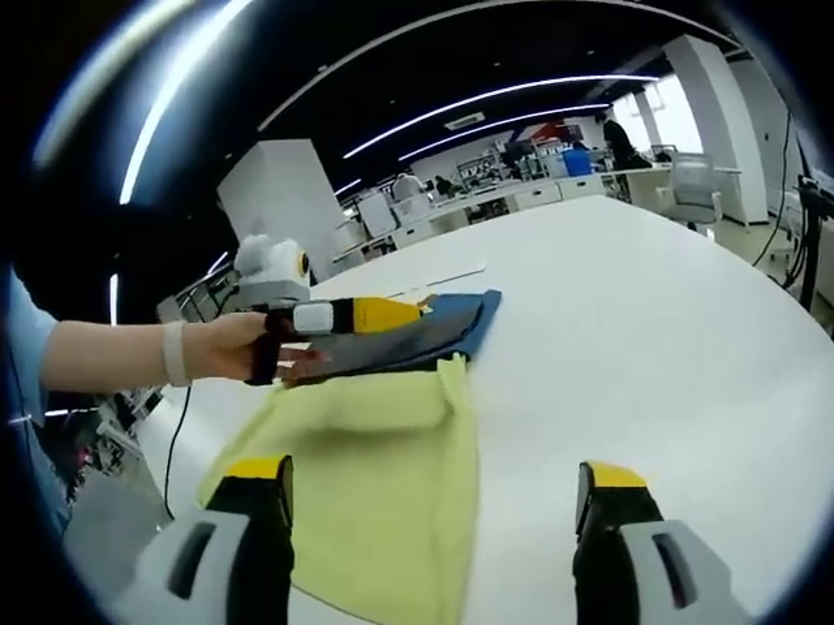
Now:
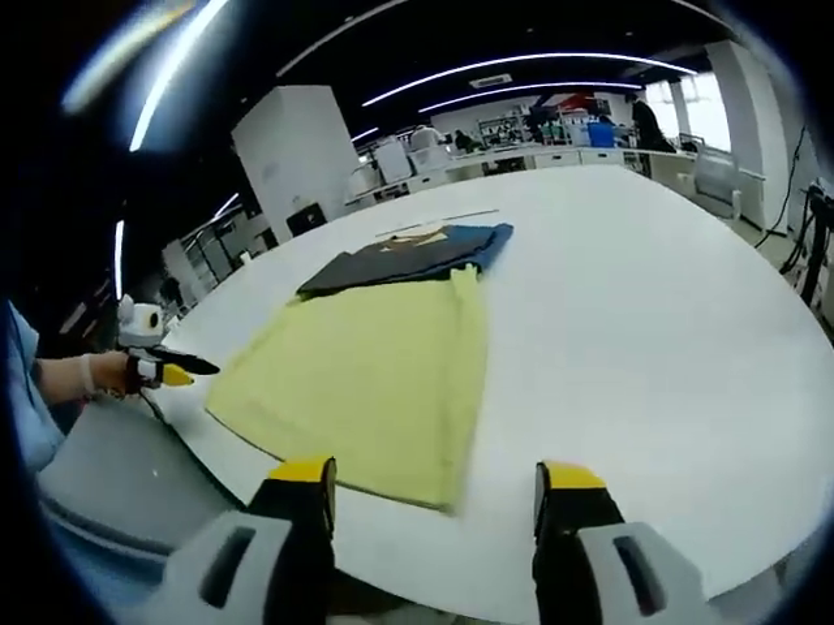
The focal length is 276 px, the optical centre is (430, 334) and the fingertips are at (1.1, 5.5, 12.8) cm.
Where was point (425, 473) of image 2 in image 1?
[420, 599]
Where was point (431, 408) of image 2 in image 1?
[423, 524]
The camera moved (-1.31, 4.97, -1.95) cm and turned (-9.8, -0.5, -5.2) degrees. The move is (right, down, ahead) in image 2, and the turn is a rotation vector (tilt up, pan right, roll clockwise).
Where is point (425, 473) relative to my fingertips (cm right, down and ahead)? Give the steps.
Same point in image 1: (420, 599)
Lens distortion: too large to triangulate
Depth ≈ 13.5 cm
Right of the camera ≈ -0.2 cm
Down from the camera ≈ 7.5 cm
Offset = (right, down, depth) − fingertips = (-0.2, 7.5, 13.5) − (1.1, 5.5, 12.8) = (-1.3, 2.0, 0.7) cm
Between the fingers? no
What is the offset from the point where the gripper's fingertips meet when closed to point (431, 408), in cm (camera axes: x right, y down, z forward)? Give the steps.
Same point in image 1: (423, 524)
Lens distortion: too large to triangulate
Depth ≈ 17.0 cm
Right of the camera = (x − centre x) × depth ÷ focal length = (431 − 430) × 17.0 ÷ 276 = 0.1 cm
Down from the camera = (y − centre y) × depth ÷ focal length = (408 − 334) × 17.0 ÷ 276 = 4.6 cm
Offset = (right, down, depth) − fingertips = (0.1, 4.6, 17.0) − (1.1, 5.5, 12.8) = (-1.0, -0.9, 4.2) cm
Between the fingers? no
